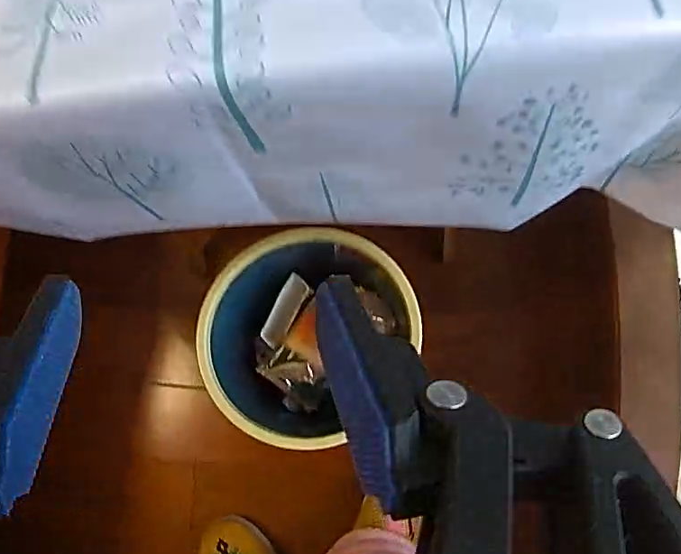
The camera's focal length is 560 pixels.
[request] How far off is the point at [150, 164] from whoever took this picture? No need to be exact.
[reply] Maybe 9 in.
[request] Which is the closer of the two, the point at [579, 472] or the point at [528, 11]?
[reply] The point at [579, 472] sits closer.
[request] Is the point at [331, 63] less than 5 in from the camera? (yes/no)
[reply] no
[request] If I'm looking through this camera, how far away is the point at [85, 531]? No need to be exact.
[reply] 34 in from the camera.
[request] Distance from the point at [331, 63] to the point at [85, 531]? No need to be exact.
[reply] Just about 38 in.
[request] Estimate depth: the point at [279, 145]. No need to be exact.
[reply] That's 9 in.
[request] Please report the distance between the lens and the point at [629, 108]. No need to be exact.
[reply] Close to 8 in.
